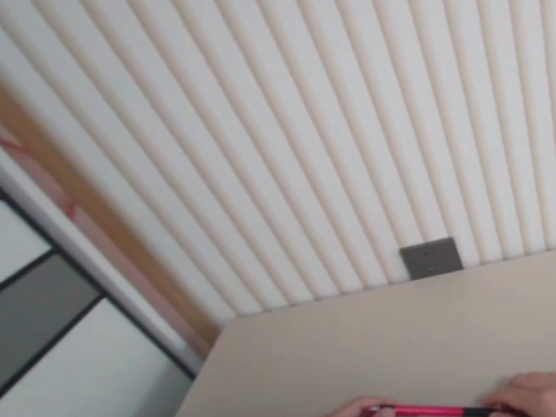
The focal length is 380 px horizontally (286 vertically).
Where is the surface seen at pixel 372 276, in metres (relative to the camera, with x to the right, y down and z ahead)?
(0.144, 0.152, 0.684)

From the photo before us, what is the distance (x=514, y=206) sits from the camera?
0.539 m

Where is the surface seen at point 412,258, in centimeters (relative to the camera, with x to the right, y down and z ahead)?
(19.7, 11.5, 63.5)

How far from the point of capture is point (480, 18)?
14.15 inches

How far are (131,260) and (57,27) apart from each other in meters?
0.413

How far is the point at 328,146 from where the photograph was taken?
0.523 meters

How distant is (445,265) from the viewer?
2.098 feet

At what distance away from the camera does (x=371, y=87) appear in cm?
45.3

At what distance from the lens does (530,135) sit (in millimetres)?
450

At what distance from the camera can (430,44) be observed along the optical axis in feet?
1.302

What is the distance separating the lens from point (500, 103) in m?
0.426

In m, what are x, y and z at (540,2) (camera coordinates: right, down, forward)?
(0.268, -0.309, 0.326)

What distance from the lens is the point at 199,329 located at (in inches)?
32.73
